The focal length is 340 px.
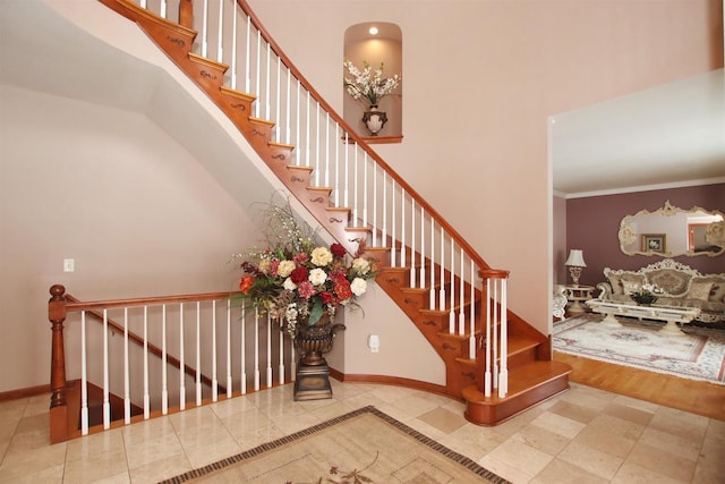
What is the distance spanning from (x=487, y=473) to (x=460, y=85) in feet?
12.0

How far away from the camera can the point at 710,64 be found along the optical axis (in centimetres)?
246

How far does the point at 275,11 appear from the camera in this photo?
3982 millimetres

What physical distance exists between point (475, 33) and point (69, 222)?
175 inches

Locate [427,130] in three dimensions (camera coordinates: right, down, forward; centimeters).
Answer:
(78, -133, 405)

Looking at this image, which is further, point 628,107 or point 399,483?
point 628,107

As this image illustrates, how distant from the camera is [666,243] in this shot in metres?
6.11

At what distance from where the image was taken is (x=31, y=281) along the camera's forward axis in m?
2.84

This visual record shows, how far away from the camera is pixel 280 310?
8.39ft

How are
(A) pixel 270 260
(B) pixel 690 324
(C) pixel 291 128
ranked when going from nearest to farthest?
(A) pixel 270 260 → (C) pixel 291 128 → (B) pixel 690 324

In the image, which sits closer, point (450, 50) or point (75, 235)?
point (75, 235)

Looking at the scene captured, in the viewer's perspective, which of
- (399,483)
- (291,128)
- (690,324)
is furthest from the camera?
(690,324)

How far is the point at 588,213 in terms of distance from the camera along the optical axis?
7133 millimetres

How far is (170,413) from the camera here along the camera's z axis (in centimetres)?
253

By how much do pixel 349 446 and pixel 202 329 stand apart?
2.25 metres

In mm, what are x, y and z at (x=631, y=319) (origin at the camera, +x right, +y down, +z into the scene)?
(4788, 1371, 6023)

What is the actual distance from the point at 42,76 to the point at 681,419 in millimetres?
5502

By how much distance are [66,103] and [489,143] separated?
404 centimetres

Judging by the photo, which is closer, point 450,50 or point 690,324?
point 450,50

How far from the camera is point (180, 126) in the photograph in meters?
3.17

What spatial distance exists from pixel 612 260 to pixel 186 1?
7.92m

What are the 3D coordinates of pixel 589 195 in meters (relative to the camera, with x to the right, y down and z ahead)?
(4.77, -0.98, 7.11)

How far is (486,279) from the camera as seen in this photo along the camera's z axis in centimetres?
240
